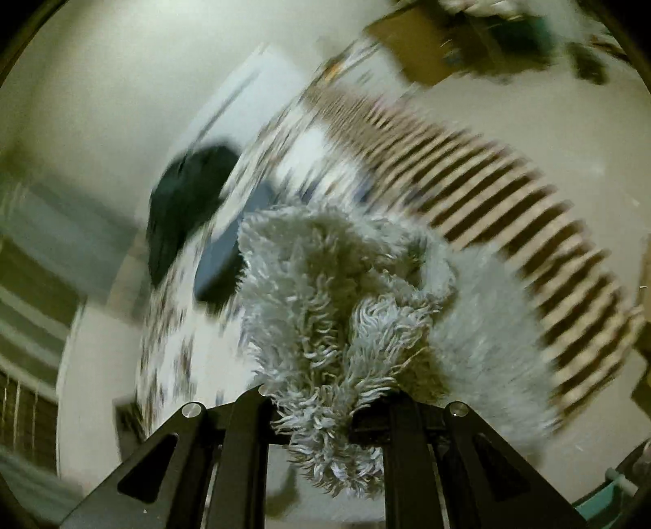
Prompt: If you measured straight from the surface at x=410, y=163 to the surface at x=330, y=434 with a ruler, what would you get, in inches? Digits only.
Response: 15.1

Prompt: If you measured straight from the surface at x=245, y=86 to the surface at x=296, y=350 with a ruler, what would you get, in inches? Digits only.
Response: 71.6

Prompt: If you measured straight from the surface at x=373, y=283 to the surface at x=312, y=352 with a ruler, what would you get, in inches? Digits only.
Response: 1.6

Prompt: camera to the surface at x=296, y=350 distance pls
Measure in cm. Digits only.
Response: 8.6

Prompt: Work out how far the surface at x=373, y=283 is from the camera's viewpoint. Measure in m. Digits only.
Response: 0.107

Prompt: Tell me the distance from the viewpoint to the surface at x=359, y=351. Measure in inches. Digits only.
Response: 3.5

